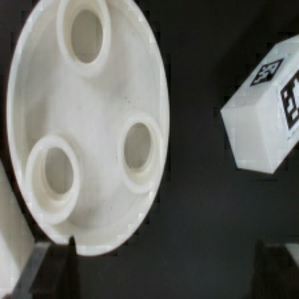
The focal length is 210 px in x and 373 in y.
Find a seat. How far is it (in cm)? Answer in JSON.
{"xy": [80, 120], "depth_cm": 15.2}
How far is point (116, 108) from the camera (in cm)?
15.7
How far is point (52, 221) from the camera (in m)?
0.133
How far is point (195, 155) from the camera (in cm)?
18.5
